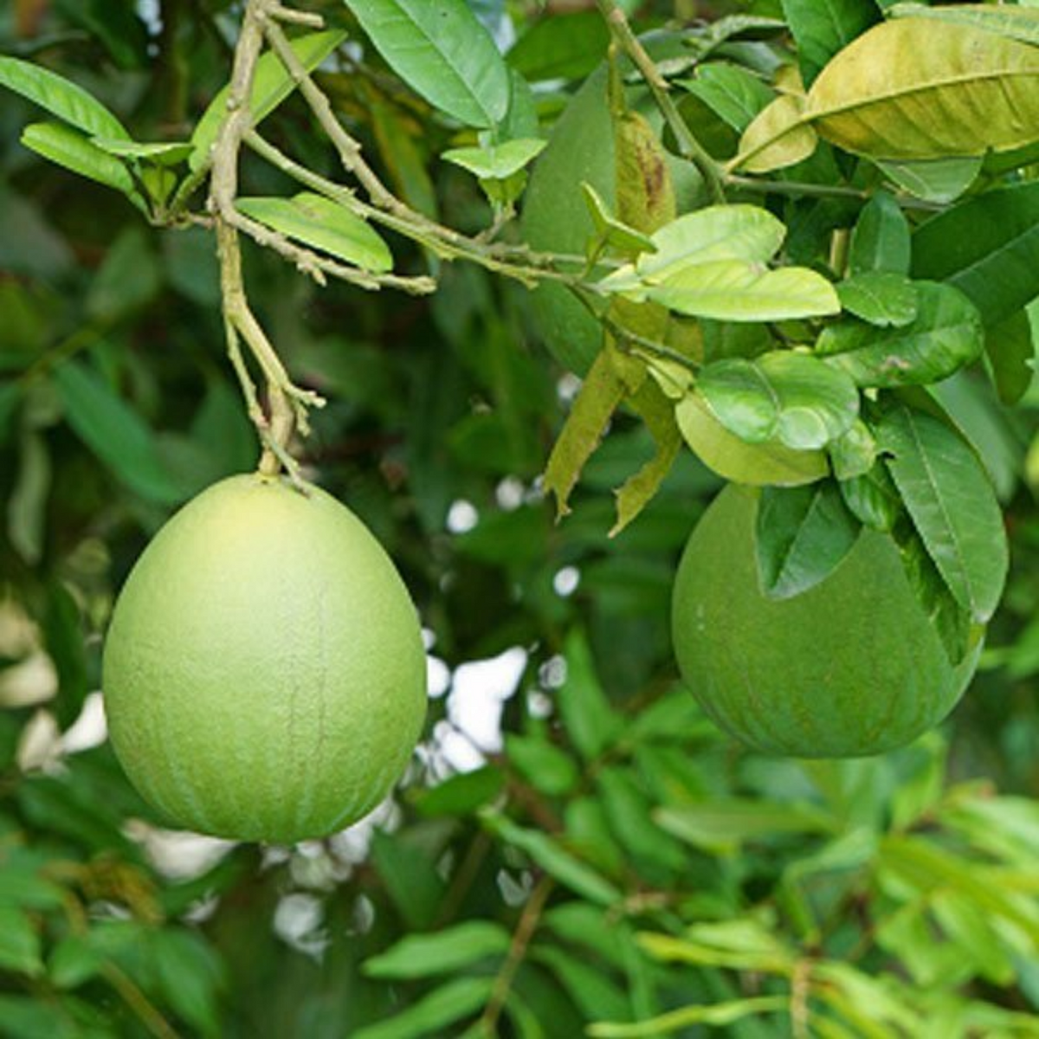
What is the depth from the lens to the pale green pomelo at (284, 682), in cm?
206.5
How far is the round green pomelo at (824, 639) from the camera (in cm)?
217.7
